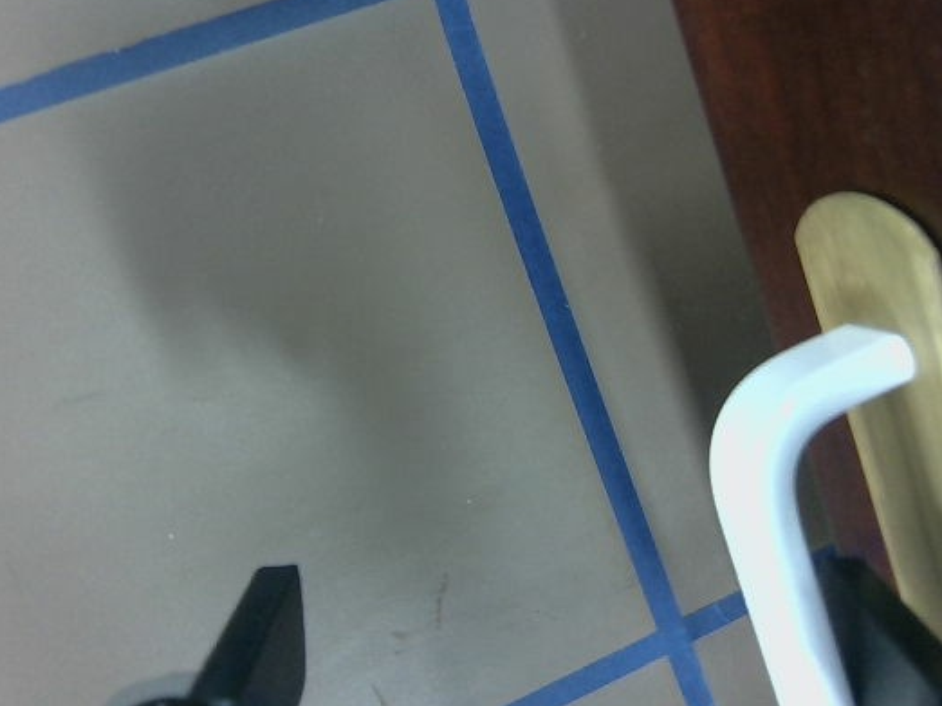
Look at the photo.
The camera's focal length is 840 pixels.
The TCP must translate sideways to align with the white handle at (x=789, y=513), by 0.04 metres right.
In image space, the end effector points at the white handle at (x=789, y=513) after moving up.
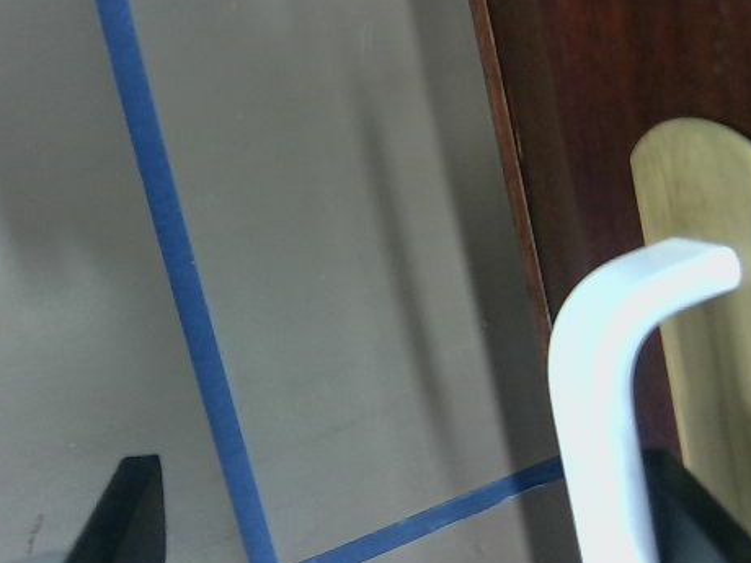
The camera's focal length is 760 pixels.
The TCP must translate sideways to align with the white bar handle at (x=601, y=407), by 0.04 metres right.
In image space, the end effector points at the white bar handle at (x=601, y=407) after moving up.
